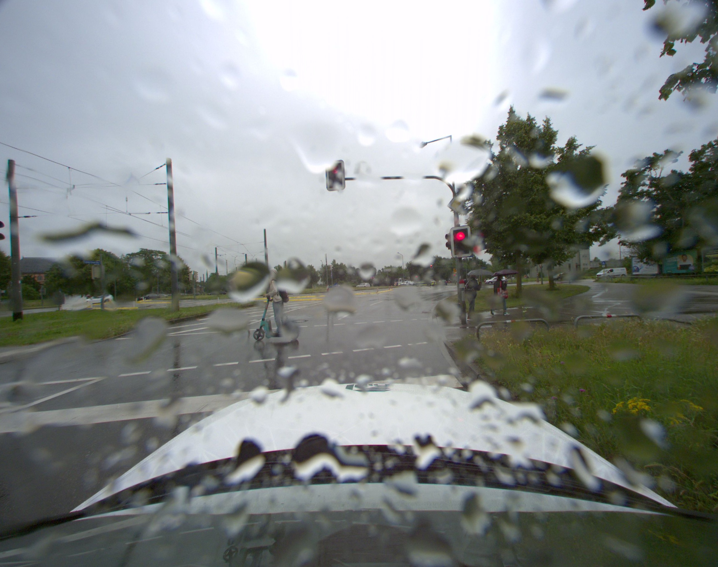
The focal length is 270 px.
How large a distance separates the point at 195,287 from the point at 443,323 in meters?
34.4

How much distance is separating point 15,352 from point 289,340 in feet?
22.0

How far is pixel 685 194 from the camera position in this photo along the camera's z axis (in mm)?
32174

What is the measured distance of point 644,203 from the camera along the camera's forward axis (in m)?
35.3

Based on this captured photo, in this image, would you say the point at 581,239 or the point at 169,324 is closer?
the point at 169,324

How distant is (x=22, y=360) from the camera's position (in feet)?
19.2

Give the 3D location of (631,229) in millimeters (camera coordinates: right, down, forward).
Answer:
(37184, -7200, 37402)

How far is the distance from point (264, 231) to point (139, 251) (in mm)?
60022

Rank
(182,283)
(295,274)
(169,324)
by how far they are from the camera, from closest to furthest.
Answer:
(295,274), (169,324), (182,283)

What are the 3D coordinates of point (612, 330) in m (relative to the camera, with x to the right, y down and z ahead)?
(4.88, 0.95, 5.29)

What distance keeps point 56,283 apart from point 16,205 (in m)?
54.6

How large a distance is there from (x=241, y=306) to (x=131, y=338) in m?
8.53

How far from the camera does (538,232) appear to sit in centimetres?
1479

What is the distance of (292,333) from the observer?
7177 millimetres

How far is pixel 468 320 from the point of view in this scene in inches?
369

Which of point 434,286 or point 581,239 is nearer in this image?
point 581,239

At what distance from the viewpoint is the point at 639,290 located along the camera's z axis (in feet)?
58.7

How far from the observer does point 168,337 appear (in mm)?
7823

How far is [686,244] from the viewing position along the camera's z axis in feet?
109

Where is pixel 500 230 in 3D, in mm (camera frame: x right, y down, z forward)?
(7966, -2960, 15719)

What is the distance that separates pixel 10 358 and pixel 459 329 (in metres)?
10.8

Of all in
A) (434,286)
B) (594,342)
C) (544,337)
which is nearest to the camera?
(594,342)

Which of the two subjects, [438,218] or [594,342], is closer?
[594,342]
